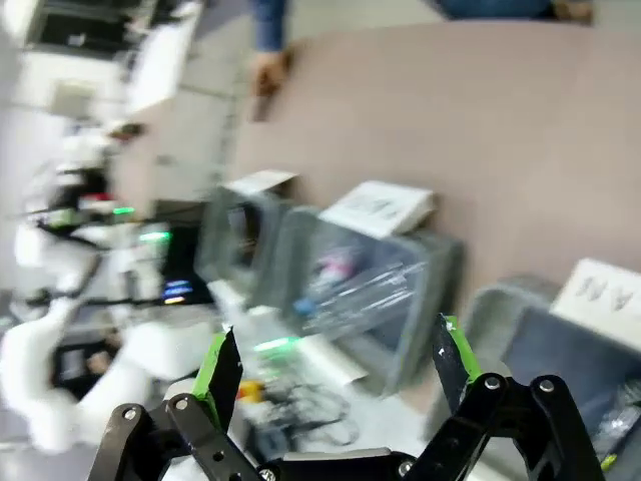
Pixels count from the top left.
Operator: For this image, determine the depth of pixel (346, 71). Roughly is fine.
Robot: Approximately 61 centimeters
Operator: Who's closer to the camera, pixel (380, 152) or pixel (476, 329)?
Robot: Pixel (476, 329)
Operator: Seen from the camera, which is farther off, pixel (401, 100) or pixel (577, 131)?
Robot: Pixel (401, 100)
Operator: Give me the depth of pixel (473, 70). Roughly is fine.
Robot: Approximately 42 centimeters
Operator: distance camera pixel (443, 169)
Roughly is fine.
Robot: Approximately 47 centimeters
